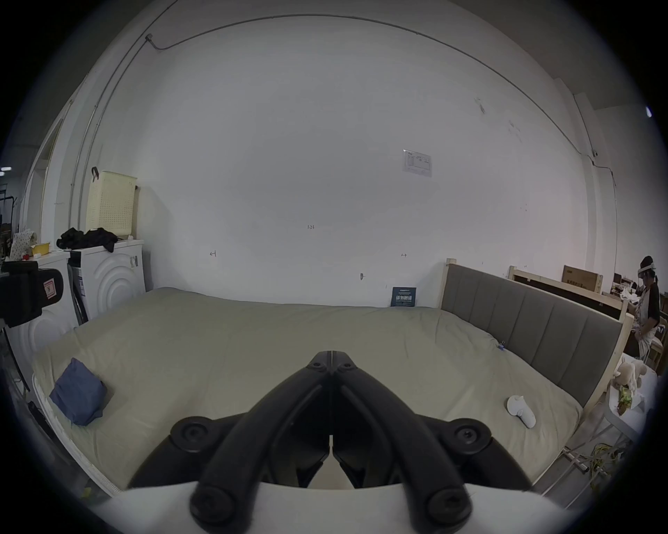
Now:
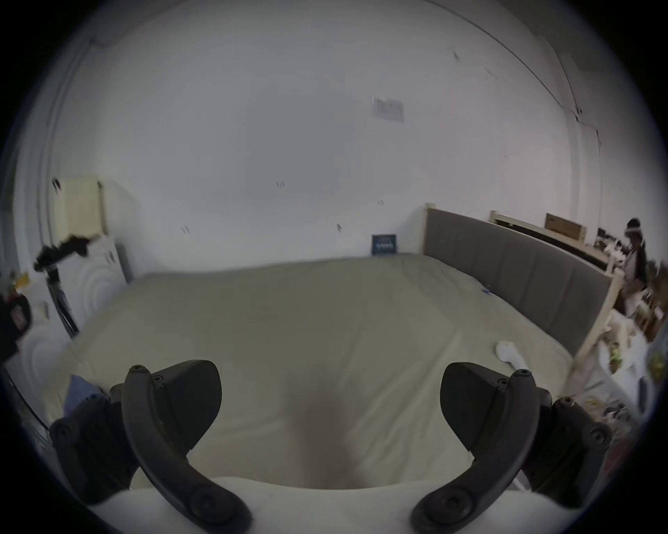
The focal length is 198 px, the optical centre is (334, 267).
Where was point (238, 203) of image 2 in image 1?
[268, 238]
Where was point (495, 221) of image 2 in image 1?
[513, 277]
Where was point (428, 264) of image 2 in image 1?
[445, 319]
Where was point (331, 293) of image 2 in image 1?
[348, 339]
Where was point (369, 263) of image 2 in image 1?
[387, 314]
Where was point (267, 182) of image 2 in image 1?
[298, 223]
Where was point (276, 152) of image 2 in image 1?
[310, 195]
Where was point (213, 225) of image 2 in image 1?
[240, 255]
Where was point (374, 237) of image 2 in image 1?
[394, 289]
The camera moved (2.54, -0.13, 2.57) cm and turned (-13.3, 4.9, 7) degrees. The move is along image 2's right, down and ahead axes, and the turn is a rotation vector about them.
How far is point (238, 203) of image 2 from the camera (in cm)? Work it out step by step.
Same point in image 1: (268, 238)
Lens distortion: too large to triangulate
Depth ~ 102.7 cm
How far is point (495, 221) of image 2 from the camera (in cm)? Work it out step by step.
Same point in image 1: (513, 277)
Lens distortion: too large to triangulate
Depth ~ 134.9 cm
